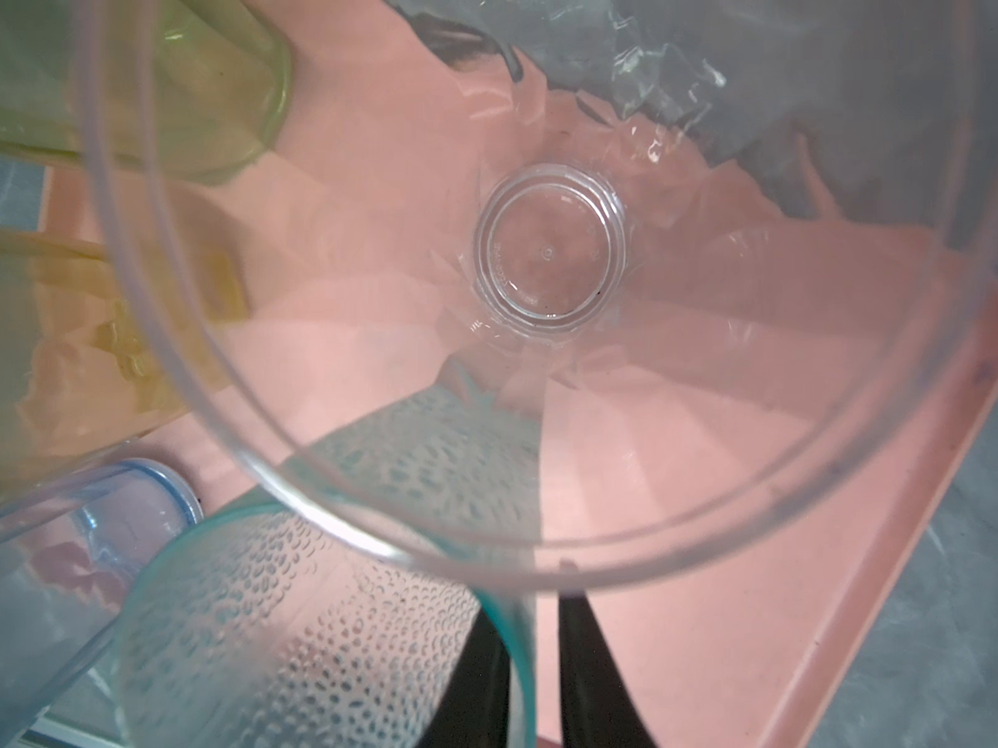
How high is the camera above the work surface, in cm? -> ~18.1 centimetres
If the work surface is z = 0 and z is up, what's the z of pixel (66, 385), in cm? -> ~7.3 centimetres
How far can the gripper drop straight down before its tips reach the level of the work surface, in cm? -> ~9.7 centimetres
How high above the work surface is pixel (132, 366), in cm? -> ~5.5 centimetres
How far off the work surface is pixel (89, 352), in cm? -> ~6.7 centimetres
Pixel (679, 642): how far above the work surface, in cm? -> ~0.0 centimetres
